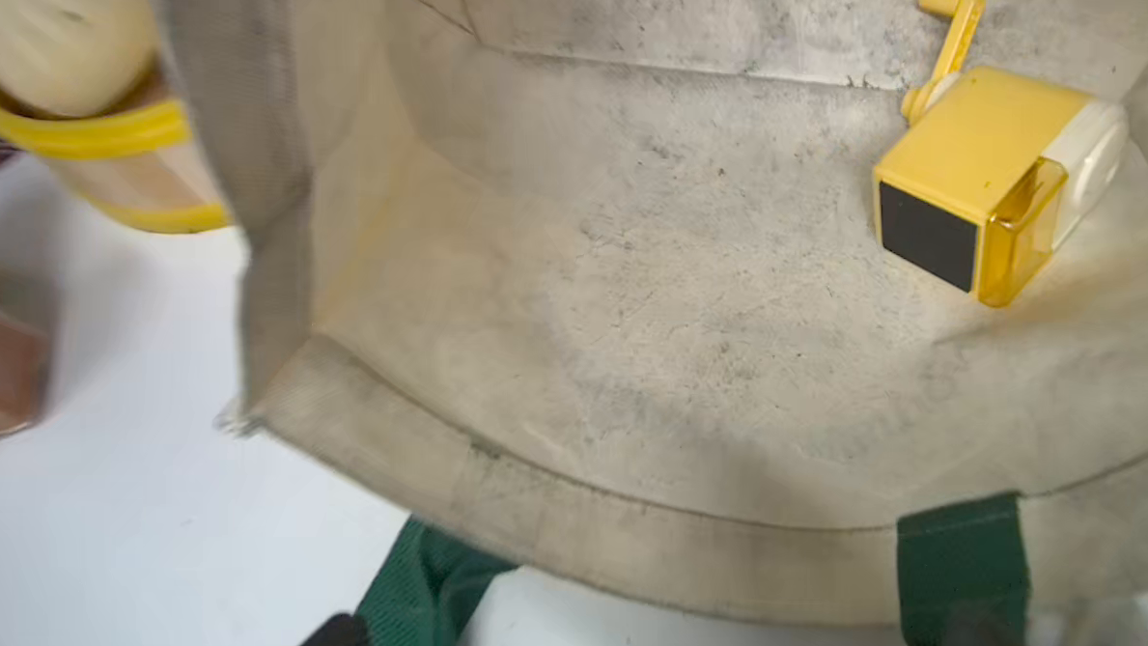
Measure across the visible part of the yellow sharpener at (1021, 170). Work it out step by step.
Physical size ≈ 8.4 cm
Edges: (902, 104), (1090, 209)
Size in the image = √((1090 - 902)² + (209 - 104)²) = 215 px
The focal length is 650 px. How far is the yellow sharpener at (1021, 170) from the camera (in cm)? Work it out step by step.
Distance from the camera = focal length × physical size / size in the image = 650 × 8.4 / 215 = 25.4 cm
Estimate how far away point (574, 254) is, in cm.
28.3
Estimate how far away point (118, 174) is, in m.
0.271
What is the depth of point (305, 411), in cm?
18.4
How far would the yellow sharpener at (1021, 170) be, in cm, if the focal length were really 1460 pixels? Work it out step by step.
Distance from the camera = focal length × physical size / size in the image = 1460 × 8.4 / 215 = 57.0 cm
